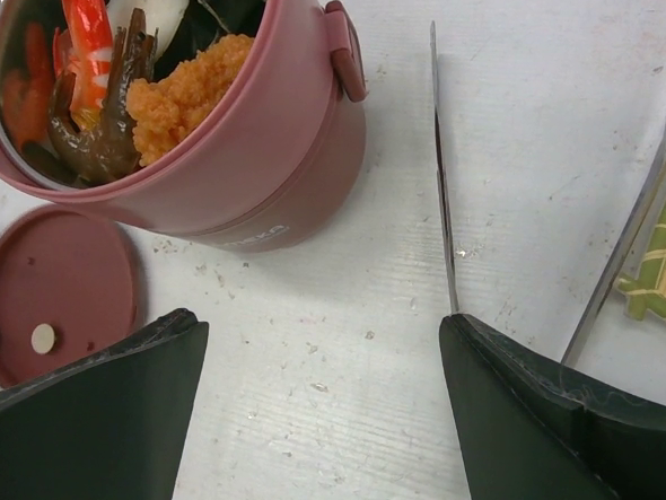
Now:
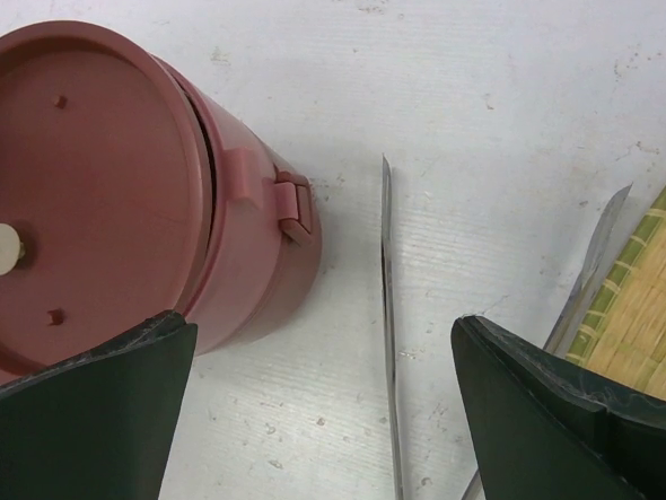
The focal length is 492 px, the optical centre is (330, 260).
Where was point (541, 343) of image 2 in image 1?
[621, 224]
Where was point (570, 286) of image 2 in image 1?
[650, 159]
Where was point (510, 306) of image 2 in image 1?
[582, 187]
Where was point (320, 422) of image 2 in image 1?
[368, 335]
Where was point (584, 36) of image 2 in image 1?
out of view
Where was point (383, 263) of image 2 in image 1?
[434, 153]
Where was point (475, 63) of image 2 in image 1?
out of view
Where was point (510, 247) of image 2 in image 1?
[577, 124]
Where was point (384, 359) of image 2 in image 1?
[440, 259]
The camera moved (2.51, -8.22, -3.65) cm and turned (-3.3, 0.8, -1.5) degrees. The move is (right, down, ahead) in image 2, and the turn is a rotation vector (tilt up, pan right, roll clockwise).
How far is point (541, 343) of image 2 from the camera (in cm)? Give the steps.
Same point in image 1: (621, 224)
Lens distortion: small
Without the rotation = (621, 224) rotated by (3.3, -0.8, 1.5) degrees = (615, 203)
Shift in y = 203 - 343 = -140 px
Pixels from centre = 203 - 260 = -57 px
Depth = (focal length * move down - pixels from centre * move ahead) / shift = (492 * (-8.22) - (-57) * (-3.65)) / (-140) = (-4044.24 - 208.05) / (-140) = -4252.29 / (-140) = 30.4 cm
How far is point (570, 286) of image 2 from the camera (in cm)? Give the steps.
Same point in image 1: (650, 159)
Lens distortion: small
Without the rotation = (650, 159) rotated by (3.3, -0.8, 1.5) degrees = (647, 139)
Shift in y = 139 - 286 = -147 px
Pixels from centre = 139 - 260 = -121 px
Depth = (focal length * move down - pixels from centre * move ahead) / shift = (492 * (-8.22) - (-121) * (-3.65)) / (-147) = (-4044.24 - 441.65) / (-147) = -4485.89 / (-147) = 30.5 cm
